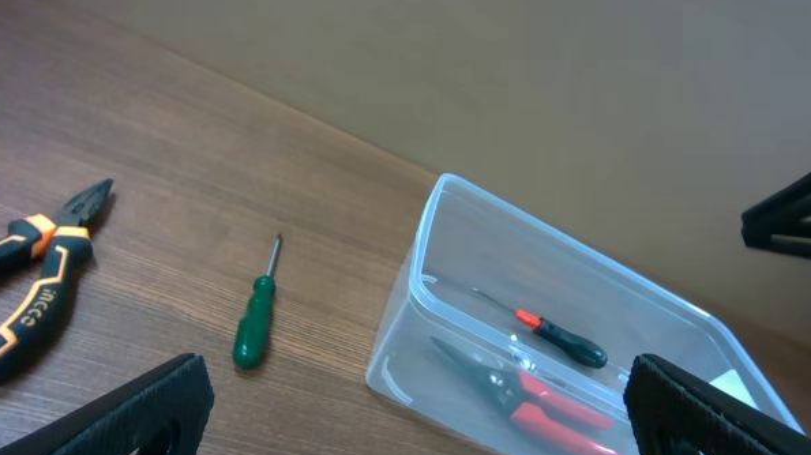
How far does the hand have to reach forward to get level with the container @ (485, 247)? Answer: 29.1 centimetres forward.
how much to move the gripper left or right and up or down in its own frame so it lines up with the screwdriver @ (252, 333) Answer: Go 10.4 centimetres left and 10.9 centimetres down.
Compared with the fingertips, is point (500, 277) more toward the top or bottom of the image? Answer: Point (500, 277) is nearer the top of the image than the fingertips.
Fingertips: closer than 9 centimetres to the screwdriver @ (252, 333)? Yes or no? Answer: no
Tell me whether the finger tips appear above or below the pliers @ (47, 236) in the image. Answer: In the image, the finger tips are below the pliers @ (47, 236).
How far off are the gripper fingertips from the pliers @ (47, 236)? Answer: Roughly 27.4 centimetres.
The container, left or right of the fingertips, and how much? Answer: For the container: 5.8 centimetres right.
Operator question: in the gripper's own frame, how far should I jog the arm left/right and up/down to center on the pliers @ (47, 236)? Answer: Aligning the claw with the pliers @ (47, 236) in the tool frame takes 22.0 centimetres left and 5.0 centimetres down.
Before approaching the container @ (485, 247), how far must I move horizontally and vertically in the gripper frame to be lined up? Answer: It's 5.8 centimetres right and 13.4 centimetres down in the gripper's frame.
